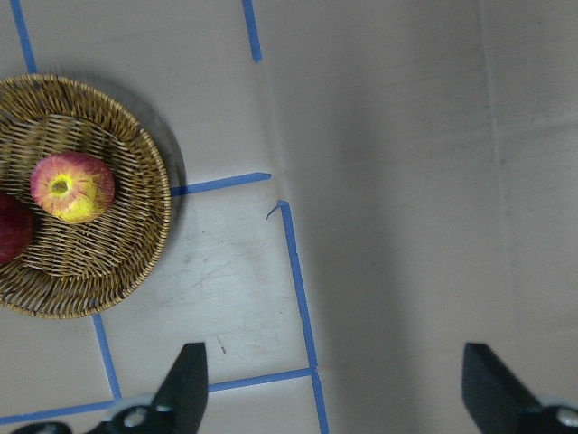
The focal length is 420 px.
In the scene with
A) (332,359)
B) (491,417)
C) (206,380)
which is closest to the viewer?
(491,417)

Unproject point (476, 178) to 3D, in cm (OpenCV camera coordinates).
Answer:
(19.6, -4.2, 46.2)

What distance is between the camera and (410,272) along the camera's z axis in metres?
0.482

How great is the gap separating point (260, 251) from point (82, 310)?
198 mm

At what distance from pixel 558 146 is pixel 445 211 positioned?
139 millimetres

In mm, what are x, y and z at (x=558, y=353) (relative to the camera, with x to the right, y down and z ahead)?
(314, 164, 504)

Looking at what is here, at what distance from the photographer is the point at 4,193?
1.433 ft

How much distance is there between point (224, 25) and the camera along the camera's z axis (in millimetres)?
429

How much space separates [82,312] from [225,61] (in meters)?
0.302

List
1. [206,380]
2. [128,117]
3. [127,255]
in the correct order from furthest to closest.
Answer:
[127,255]
[128,117]
[206,380]

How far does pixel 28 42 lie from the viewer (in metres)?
0.430

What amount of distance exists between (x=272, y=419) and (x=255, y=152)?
324mm

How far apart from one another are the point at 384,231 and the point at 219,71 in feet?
0.809

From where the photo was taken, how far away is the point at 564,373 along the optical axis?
0.510 metres

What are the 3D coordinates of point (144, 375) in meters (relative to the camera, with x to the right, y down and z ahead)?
(-0.183, 0.190, 0.504)

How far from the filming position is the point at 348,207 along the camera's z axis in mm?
467

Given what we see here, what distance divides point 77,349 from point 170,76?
1.094ft

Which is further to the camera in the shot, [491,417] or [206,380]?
[206,380]

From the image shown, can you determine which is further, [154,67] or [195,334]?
[195,334]

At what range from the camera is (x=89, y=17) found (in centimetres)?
42.6

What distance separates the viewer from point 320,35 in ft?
1.415

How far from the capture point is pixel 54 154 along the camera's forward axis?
407 millimetres
